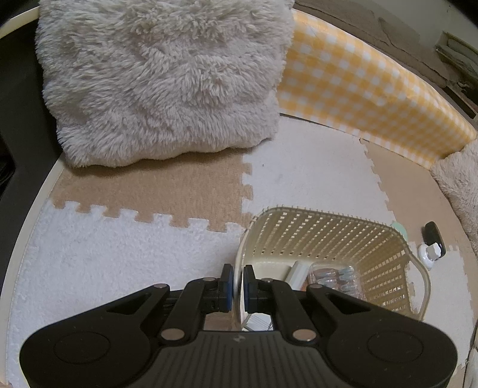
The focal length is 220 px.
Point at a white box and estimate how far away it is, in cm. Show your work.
Location: (297, 270)
Opposite edges: (289, 270), (306, 278)
Apparent span = sqrt((306 - 289)**2 + (278 - 270)**2) = 19 px
Physical span ~ 2.1 cm
Distance from the camera = focal length * physical span / apparent span = 220 * 2.1 / 19 = 24.3 cm
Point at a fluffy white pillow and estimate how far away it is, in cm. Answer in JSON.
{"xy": [164, 81], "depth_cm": 20.1}
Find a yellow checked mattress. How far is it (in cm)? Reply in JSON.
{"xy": [358, 89], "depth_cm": 34.6}
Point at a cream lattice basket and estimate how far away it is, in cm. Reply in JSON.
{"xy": [329, 236], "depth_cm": 22.3}
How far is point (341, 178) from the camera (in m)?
0.37
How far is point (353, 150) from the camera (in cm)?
42.8
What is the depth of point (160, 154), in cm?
27.4
